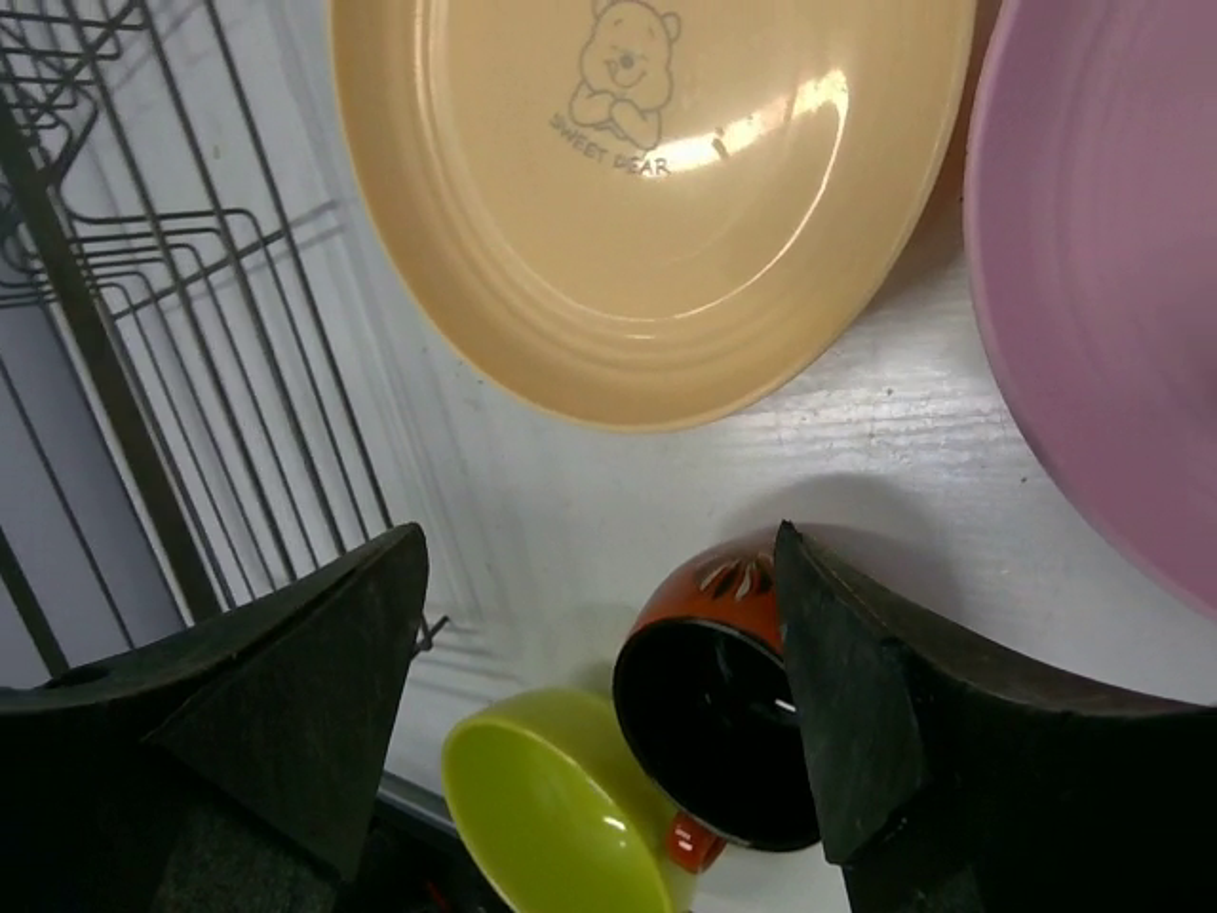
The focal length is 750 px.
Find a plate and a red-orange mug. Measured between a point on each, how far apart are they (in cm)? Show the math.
Plate: at (639, 204), depth: about 22.6 cm
Red-orange mug: at (704, 702), depth: about 23.9 cm
Difference across the image: about 15.6 cm
Depth difference = 23.9 - 22.6 = 1.3 cm
Distance = sqrt(difference across the image^2 + depth difference^2) = sqrt(15.6^2 + 1.3^2) = 15.7 cm
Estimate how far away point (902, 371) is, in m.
0.196
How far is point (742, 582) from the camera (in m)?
0.198
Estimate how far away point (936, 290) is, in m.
0.185
